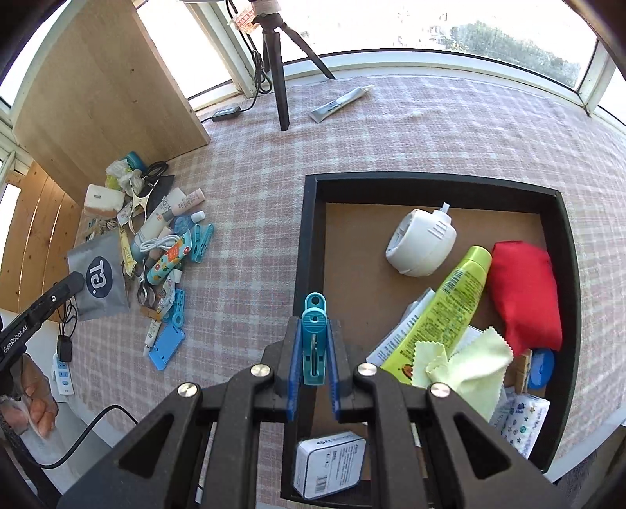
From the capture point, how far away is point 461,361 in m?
0.159

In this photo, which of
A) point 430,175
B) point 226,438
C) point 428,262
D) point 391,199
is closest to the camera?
point 226,438

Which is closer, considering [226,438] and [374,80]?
[226,438]

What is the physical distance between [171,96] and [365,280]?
400mm

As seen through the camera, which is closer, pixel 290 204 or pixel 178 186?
pixel 290 204

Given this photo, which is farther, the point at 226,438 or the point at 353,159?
the point at 353,159

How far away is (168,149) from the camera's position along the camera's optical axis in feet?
1.199

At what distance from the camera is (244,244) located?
0.294 m

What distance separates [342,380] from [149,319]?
0.355 metres

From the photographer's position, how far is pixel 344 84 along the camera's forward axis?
1.104ft

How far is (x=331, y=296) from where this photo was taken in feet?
0.822

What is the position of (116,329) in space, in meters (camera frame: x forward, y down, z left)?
(0.320, 0.127, 0.363)

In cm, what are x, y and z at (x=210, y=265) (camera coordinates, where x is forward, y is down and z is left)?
(29.9, 0.6, 13.7)

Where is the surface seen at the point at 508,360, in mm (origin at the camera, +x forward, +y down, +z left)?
(146, 87, -170)

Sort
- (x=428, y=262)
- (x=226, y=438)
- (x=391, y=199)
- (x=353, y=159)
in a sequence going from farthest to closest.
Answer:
(x=353, y=159), (x=391, y=199), (x=428, y=262), (x=226, y=438)

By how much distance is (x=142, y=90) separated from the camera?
0.788 feet

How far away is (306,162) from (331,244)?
0.125m

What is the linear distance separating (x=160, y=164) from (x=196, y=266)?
26.0 cm

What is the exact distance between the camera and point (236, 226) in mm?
305

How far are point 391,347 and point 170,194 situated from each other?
1.232 ft

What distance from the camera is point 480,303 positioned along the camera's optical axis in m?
0.209

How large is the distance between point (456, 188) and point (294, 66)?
0.383 m

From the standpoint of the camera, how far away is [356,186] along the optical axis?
242 millimetres
